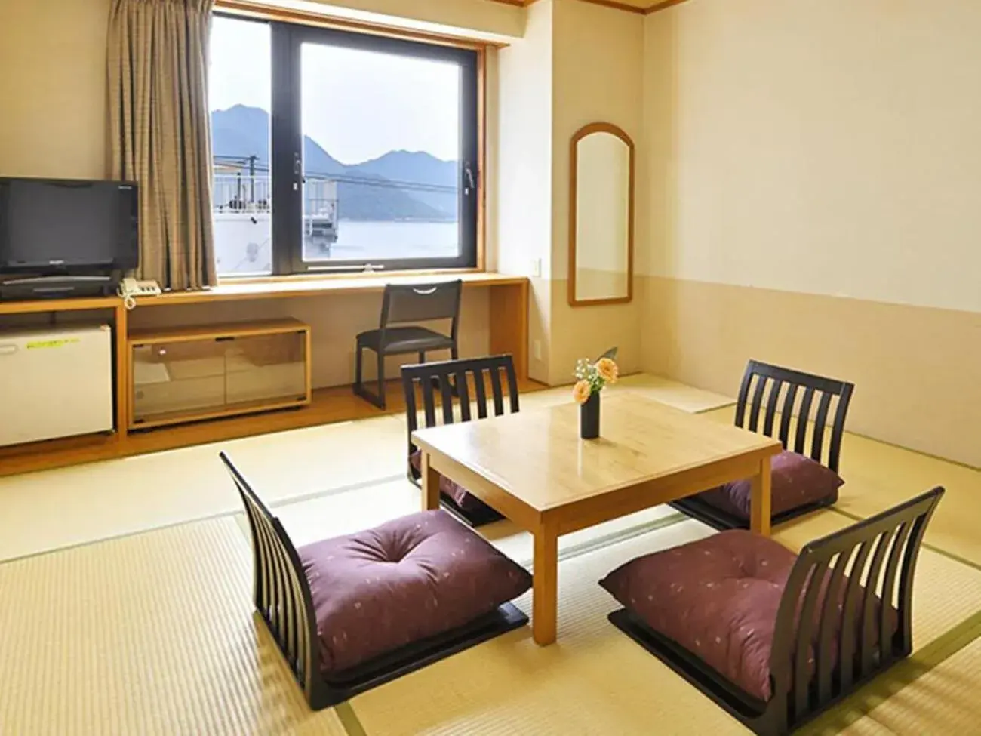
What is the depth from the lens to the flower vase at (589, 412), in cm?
275.8
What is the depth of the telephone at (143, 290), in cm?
405.1
